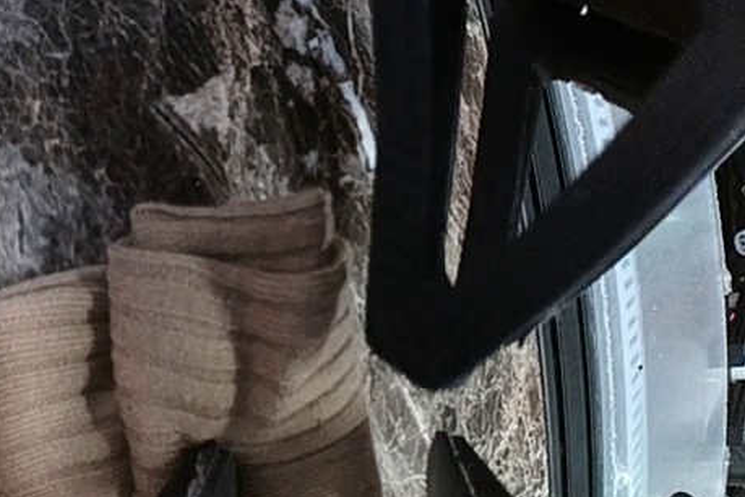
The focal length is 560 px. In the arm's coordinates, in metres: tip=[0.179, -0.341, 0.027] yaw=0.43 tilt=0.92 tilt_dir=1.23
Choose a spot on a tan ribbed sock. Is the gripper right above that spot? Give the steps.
Tan ribbed sock: pixel (236, 333)
Going straight down, the gripper lands at: (331, 465)
Gap right in the picture ≈ -0.020 m
Gap up in the picture ≈ 0.027 m
Picture right, in the arm's axes = (cos(yaw), sin(yaw)) = (cos(0.43), sin(0.43)) = (0.909, 0.417)
Picture up, in the arm's axes = (-sin(yaw), cos(yaw)) = (-0.417, 0.909)
Move = gap right × picture right + gap up × picture up = -0.020 × (0.909, 0.417) + 0.027 × (-0.417, 0.909) = (-0.029, 0.016) m
New position = tip + move = (0.179, -0.341) + (-0.029, 0.016) = (0.150, -0.325) m
Length of the move = √((-0.029)² + 0.016²) = 0.033 m
Lined up (within 0.02 m)? 0.033 ≥ 0.02, so no
